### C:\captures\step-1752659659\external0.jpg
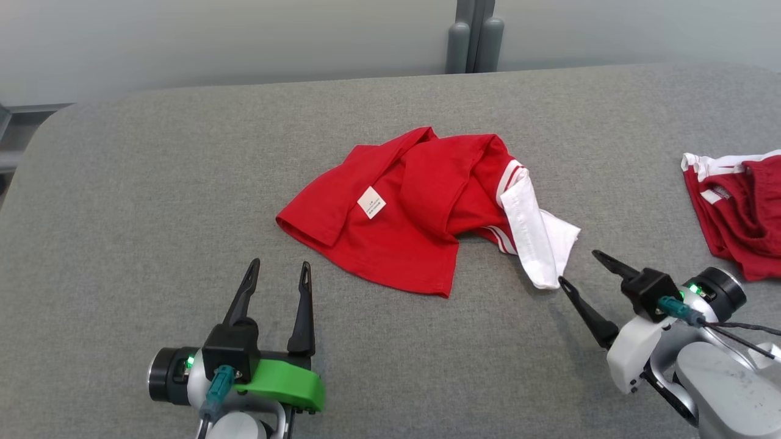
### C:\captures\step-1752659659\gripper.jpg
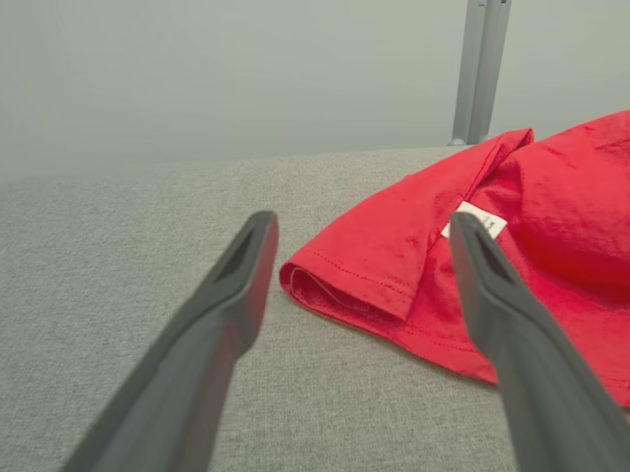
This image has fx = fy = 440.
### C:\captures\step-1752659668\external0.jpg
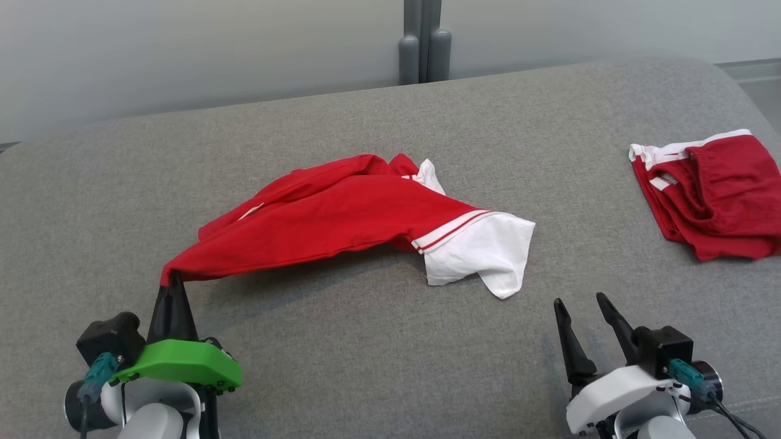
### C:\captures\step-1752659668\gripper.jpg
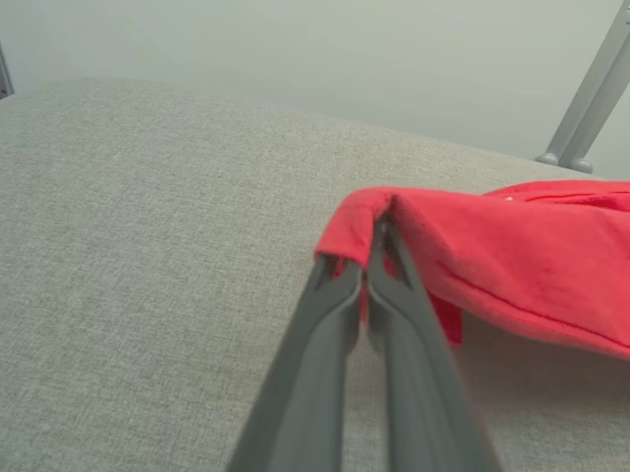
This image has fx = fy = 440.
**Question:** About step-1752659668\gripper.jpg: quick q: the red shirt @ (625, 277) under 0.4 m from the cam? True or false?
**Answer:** True.

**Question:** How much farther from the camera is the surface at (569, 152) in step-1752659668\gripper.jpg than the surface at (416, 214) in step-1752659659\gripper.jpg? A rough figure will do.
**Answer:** 0.45 m.

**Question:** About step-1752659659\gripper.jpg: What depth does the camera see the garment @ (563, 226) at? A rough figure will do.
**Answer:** 0.24 m.

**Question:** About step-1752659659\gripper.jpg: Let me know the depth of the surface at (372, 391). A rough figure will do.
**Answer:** 0.21 m.

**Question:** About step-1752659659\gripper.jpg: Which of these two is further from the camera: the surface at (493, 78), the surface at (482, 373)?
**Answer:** The surface at (493, 78).

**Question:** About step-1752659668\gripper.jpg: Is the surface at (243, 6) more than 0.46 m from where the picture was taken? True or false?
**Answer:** True.

